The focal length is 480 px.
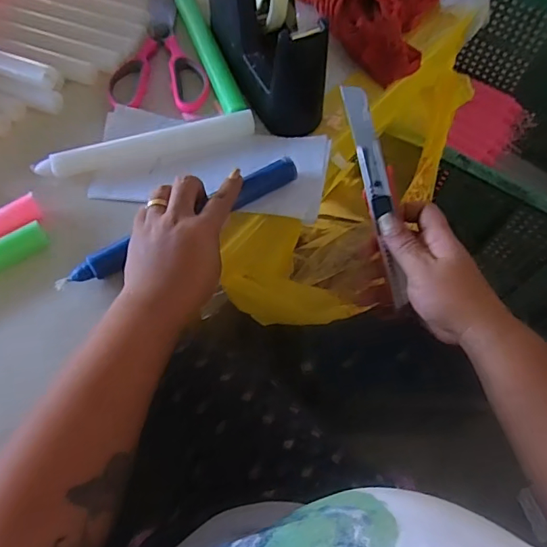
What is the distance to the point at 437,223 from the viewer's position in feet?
1.318

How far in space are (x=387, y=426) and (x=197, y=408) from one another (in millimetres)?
584

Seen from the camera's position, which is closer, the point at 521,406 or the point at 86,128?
the point at 521,406

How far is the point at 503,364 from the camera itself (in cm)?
35.9

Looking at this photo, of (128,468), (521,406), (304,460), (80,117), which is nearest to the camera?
(128,468)

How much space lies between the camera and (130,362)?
319mm

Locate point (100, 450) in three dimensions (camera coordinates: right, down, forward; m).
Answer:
(-0.109, 0.112, 0.290)

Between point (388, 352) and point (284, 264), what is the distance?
1.739 ft

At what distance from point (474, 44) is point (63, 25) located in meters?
0.711

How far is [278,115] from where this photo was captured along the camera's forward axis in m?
0.474

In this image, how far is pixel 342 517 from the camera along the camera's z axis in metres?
0.256

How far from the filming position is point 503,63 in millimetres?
909

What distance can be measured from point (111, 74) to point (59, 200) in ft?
0.536

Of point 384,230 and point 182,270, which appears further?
point 384,230

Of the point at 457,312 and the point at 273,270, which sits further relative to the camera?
the point at 273,270

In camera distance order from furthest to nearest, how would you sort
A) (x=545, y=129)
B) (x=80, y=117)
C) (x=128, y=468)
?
(x=545, y=129)
(x=80, y=117)
(x=128, y=468)

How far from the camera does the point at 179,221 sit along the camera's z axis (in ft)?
1.224

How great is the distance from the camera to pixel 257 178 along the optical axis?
17.35 inches

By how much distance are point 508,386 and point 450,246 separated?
11.2 cm

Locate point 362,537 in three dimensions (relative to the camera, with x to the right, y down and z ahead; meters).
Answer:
(0.045, 0.135, 0.239)

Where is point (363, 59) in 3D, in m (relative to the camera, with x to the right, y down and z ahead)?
(0.093, -0.221, 0.530)

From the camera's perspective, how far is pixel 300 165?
0.481m

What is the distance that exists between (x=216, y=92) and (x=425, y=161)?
26.6 centimetres
